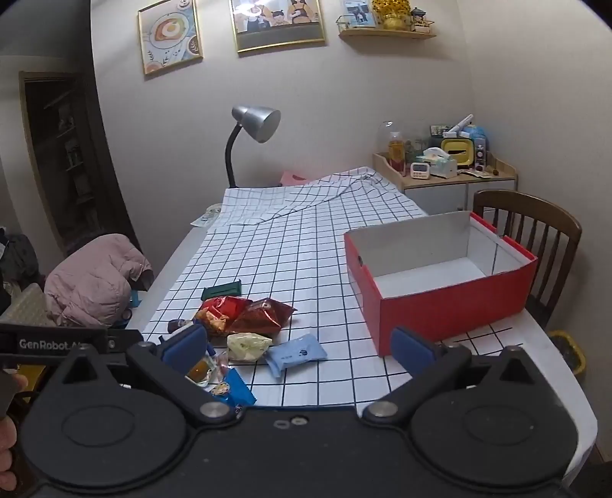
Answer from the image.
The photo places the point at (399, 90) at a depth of 44.3 inches.
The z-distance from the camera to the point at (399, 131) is 47.2 inches.
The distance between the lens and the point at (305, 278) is 27.7 inches.
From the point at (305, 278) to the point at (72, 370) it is 25.5 inches.
